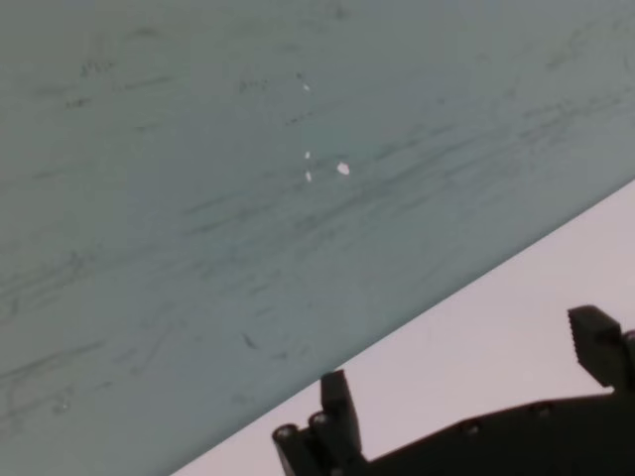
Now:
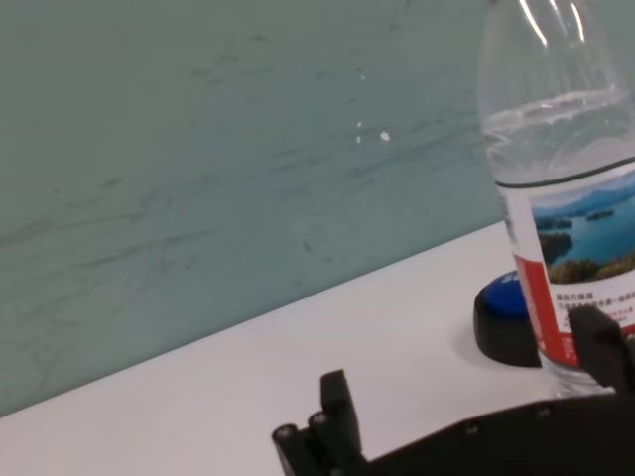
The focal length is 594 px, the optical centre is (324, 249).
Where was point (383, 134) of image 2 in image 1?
[341, 166]
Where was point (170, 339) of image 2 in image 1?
out of view
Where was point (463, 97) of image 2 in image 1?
[437, 109]
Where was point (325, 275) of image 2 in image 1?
[281, 378]
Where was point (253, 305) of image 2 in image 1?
[176, 447]
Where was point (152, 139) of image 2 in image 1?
out of view
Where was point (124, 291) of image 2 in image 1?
out of view
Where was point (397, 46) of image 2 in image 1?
[348, 41]
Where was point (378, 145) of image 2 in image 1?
[336, 182]
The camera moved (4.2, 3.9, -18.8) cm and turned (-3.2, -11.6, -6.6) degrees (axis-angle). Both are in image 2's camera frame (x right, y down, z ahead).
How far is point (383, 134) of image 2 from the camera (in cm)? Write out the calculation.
Same point in image 1: (341, 166)
Lens distortion: small
Corrected for the turn = (341, 166) rotated by (3.2, 11.6, 6.6) degrees = (476, 139)
Disparity in x = 476 - 383 = 93 px
Pixels from centre = 476 - 324 = 152 px
Depth = (focal length × move right - pixels from centre × move ahead) / disparity = (594 × 4.2 - 152 × (-18.8)) / 93 = (2494.8 - (-2857.6)) / 93 = 5352.4 / 93 = 57.6 cm
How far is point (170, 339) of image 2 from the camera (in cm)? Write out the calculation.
Same point in image 1: out of view, so can't triangulate
Depth by eye ≈ 55.8 cm
